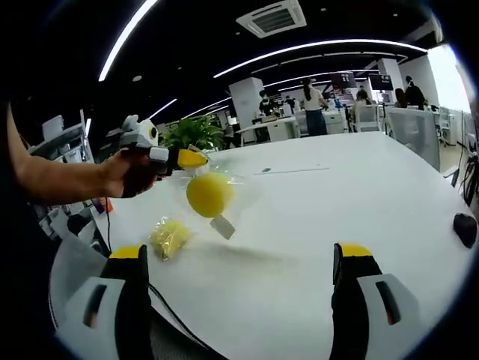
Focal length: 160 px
[INFO] white table position in the image: 352,195
[INFO] yellow ball-shaped silicone sample in view: Y
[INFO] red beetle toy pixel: no red beetle toy visible
